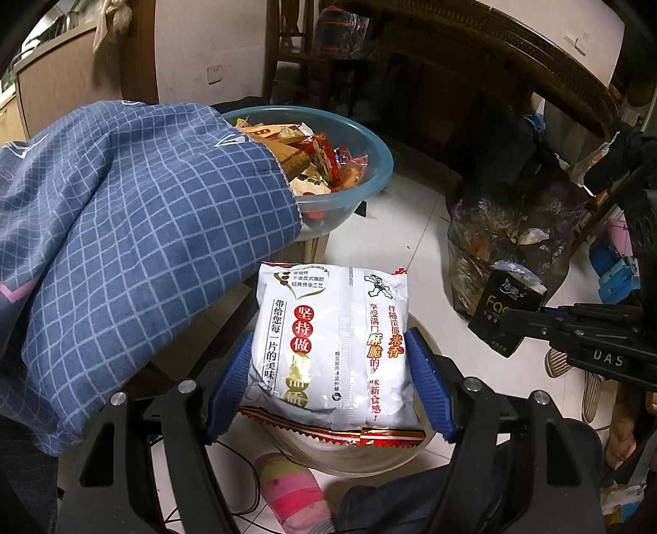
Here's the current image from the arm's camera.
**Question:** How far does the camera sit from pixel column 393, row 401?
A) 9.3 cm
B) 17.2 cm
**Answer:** A

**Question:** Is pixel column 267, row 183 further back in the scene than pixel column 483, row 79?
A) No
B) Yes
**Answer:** A

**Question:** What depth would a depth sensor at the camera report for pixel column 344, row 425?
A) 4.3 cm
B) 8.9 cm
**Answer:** B

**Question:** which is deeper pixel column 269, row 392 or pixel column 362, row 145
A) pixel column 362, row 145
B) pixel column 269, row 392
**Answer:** A

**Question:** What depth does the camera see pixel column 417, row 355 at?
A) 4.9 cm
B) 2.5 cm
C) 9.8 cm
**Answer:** C

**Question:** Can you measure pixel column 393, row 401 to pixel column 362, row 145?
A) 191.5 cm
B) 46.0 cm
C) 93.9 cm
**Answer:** B

